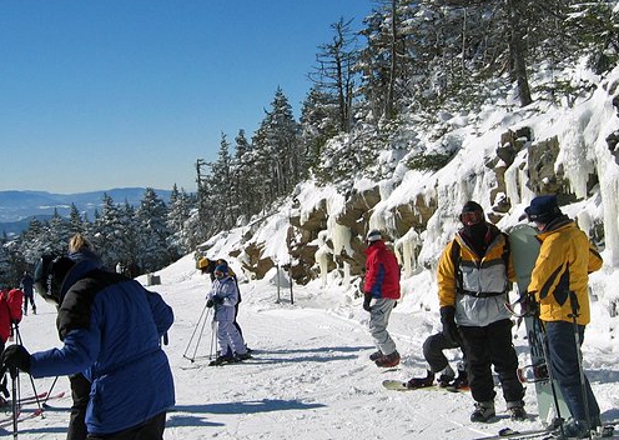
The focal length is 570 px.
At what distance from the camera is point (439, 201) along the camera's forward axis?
14.8m

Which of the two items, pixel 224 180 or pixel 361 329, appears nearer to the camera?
pixel 361 329

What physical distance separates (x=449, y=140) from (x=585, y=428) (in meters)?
12.6

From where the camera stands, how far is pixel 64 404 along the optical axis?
7413 mm

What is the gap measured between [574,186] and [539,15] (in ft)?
32.5

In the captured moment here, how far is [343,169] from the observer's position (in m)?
22.7

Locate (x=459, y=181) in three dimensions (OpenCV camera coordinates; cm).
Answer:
(359, -92, 1401)

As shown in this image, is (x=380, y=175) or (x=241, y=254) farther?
(x=241, y=254)

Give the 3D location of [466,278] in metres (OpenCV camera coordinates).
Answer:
(1.42, 0.53, 5.34)

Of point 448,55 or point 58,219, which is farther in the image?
point 58,219

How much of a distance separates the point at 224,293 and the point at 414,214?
26.1 ft

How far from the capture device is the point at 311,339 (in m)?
11.9

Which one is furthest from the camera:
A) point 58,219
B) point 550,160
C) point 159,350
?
point 58,219

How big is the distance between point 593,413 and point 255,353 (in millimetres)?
6829

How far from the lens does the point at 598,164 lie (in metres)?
9.76

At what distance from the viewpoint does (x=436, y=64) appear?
3619 centimetres

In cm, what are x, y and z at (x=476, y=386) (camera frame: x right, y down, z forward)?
(150, 151, 534)

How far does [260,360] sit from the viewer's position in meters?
9.83

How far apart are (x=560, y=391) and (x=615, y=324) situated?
4723 mm

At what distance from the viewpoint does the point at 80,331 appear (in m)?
2.95

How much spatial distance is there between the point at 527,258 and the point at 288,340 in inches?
293

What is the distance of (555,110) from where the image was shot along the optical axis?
12204 mm

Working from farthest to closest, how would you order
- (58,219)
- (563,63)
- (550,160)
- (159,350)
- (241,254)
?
(58,219) → (241,254) → (563,63) → (550,160) → (159,350)
